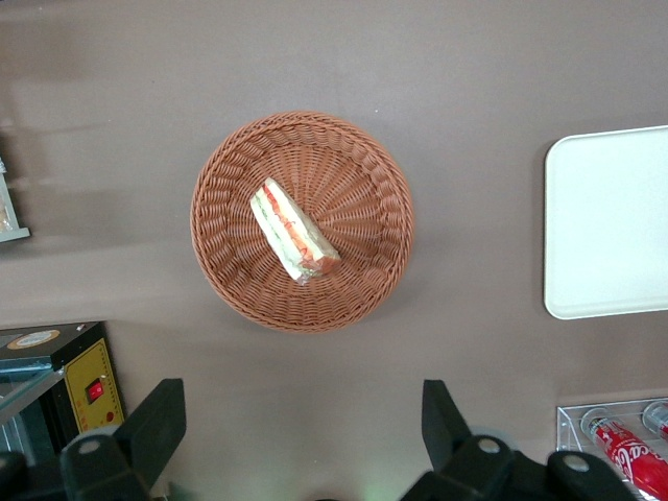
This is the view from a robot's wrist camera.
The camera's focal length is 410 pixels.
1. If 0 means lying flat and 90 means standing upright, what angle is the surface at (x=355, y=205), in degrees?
about 1°
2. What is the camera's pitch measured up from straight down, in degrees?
about 13°
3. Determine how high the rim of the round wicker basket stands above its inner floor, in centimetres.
about 4.5 centimeters
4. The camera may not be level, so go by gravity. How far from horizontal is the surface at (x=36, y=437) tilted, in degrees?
about 8°
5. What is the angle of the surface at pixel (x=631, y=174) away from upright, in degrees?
about 90°
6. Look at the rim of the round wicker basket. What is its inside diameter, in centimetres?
about 27.7 centimeters
